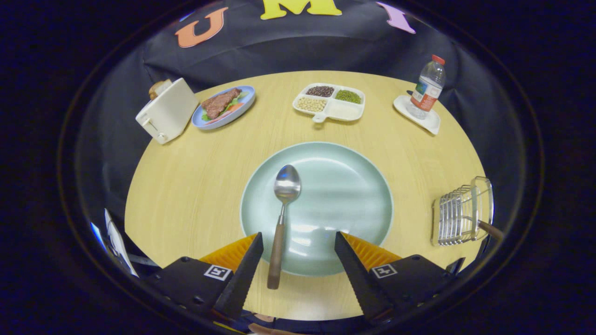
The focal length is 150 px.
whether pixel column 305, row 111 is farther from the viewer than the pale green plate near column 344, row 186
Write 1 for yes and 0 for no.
1
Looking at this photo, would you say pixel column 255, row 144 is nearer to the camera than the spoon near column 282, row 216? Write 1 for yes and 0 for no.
0
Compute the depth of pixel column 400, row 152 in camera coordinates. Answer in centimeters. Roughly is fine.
Close to 24 cm.
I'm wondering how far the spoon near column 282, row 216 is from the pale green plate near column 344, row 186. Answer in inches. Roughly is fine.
4 in
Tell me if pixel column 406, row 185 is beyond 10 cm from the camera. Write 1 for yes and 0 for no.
1
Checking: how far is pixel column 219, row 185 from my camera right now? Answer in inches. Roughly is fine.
Estimated at 9 in.
